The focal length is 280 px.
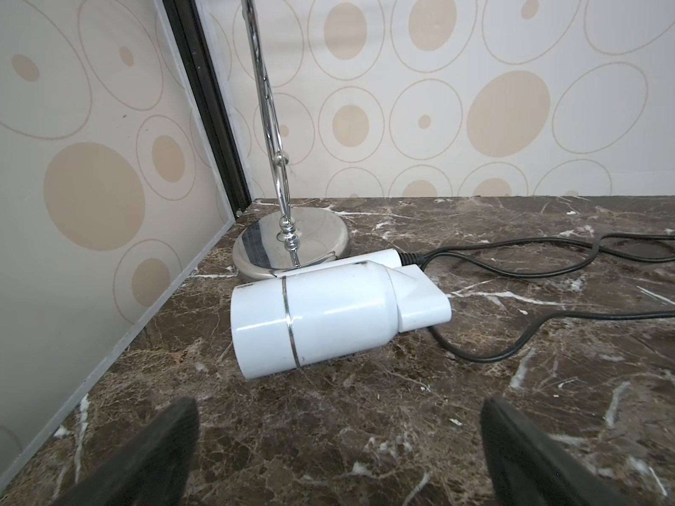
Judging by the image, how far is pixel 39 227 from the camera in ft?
0.823

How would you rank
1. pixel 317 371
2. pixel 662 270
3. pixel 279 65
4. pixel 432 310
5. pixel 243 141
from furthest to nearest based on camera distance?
pixel 243 141, pixel 279 65, pixel 662 270, pixel 317 371, pixel 432 310

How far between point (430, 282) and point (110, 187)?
1.145ft

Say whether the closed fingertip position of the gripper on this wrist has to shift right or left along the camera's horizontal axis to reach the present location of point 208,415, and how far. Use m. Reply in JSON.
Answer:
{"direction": "left", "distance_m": 0.096}

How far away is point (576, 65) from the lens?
1.173ft

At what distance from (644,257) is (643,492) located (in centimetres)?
23.5

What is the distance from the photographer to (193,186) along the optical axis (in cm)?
44.1

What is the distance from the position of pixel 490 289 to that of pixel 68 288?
0.410 metres

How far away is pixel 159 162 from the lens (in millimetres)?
377

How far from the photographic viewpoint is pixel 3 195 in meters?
0.227

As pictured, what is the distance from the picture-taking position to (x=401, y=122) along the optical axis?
16.92 inches

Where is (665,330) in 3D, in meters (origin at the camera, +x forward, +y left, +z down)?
(0.224, -0.261, 0.058)

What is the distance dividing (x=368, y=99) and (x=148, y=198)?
0.329m

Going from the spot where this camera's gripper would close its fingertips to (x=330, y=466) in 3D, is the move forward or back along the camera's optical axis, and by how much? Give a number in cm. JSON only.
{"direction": "forward", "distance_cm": 8.1}

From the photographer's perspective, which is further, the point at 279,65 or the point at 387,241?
the point at 279,65

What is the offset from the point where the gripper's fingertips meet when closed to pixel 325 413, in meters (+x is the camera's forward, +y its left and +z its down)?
(0.106, 0.009, 0.056)

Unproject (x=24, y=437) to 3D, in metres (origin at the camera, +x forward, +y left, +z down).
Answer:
(0.241, 0.267, 0.147)

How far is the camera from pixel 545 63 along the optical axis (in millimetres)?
363

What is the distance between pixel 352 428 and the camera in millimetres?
192

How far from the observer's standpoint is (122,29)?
0.320 m

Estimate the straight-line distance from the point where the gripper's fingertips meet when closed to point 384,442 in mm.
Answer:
113

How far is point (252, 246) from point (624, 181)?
1.759 ft

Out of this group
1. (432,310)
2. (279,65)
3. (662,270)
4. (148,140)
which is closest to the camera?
(432,310)

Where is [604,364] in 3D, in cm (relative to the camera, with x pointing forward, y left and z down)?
(20.8, -19.7, 7.7)

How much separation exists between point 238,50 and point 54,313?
0.383 meters

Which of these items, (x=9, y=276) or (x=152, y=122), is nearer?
(x=9, y=276)

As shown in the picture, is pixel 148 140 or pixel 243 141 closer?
pixel 148 140
